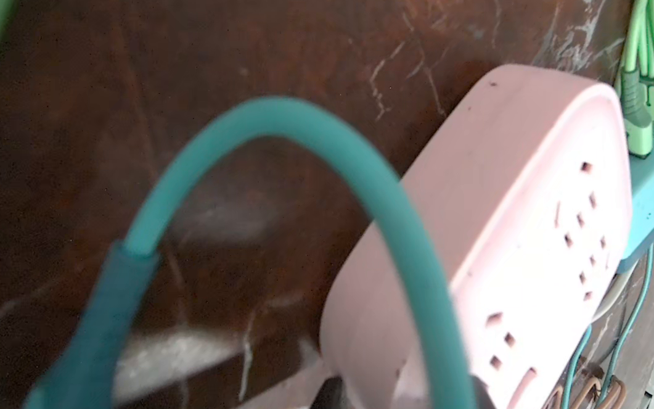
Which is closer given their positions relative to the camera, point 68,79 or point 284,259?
point 68,79

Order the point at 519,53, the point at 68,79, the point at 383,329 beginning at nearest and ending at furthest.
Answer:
the point at 68,79, the point at 383,329, the point at 519,53

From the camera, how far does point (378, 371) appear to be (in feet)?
0.276

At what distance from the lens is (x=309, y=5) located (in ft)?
0.245

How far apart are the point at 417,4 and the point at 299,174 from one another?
44mm

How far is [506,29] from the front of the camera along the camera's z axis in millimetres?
107

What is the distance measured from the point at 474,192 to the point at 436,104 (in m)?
0.028

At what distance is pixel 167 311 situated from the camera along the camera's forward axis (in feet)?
0.271

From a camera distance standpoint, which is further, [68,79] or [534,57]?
[534,57]

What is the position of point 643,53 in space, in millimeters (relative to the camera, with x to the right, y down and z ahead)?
(133, -59, 150)

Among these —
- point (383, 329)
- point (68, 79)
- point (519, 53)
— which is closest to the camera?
point (68, 79)

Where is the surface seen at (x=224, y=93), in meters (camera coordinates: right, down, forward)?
(-0.016, -0.018, 0.073)

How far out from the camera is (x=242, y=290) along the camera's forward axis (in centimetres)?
9.0

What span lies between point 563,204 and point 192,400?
90mm

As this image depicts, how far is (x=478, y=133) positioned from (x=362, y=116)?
27 millimetres

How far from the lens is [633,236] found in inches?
5.81

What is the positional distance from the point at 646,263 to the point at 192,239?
344 millimetres

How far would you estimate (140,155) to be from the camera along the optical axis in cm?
7.0

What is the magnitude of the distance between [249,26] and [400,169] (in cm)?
4.9

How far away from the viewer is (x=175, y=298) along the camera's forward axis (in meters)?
0.082

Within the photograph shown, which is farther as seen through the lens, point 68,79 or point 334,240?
point 334,240

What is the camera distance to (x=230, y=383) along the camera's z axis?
0.097m

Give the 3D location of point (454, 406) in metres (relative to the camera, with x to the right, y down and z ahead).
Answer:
(0.013, 0.019, 0.043)
